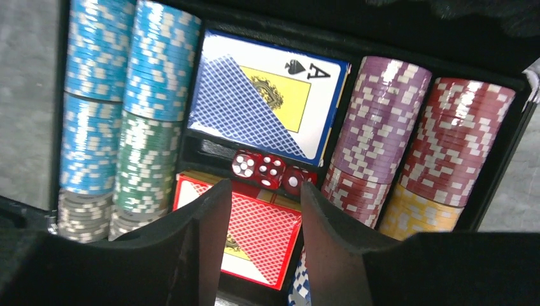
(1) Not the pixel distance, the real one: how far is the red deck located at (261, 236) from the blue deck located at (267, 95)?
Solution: 0.097m
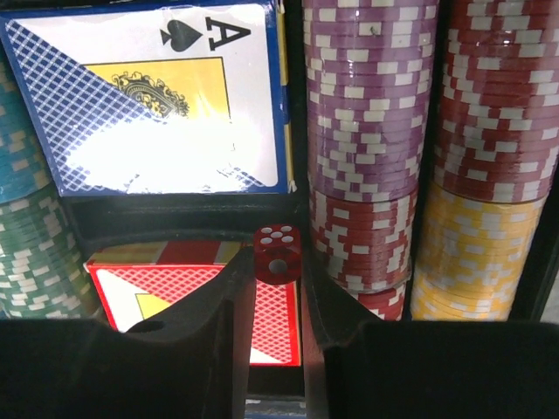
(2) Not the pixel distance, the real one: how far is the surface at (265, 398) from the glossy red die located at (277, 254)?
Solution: 0.093m
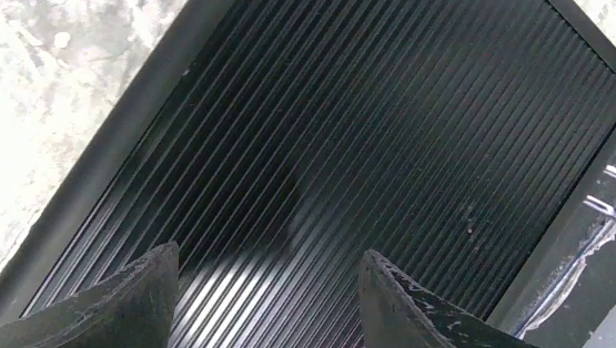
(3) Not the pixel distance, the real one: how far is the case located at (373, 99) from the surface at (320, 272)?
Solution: 0.076m
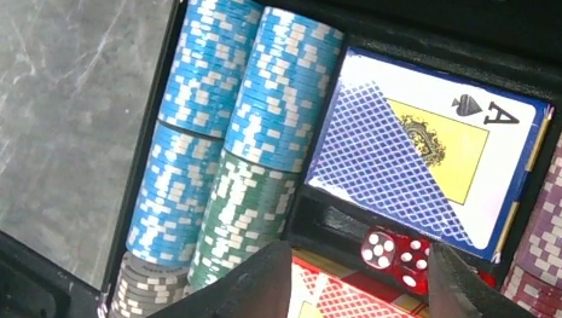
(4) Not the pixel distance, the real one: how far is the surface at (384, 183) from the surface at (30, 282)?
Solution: 0.275m
